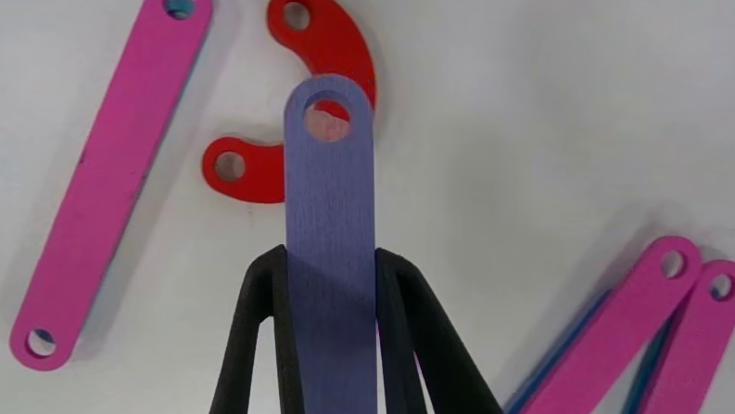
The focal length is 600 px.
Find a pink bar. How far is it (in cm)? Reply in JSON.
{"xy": [164, 44], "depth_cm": 17.7}
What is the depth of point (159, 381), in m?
0.205
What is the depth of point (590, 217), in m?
0.204
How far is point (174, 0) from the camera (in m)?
0.180
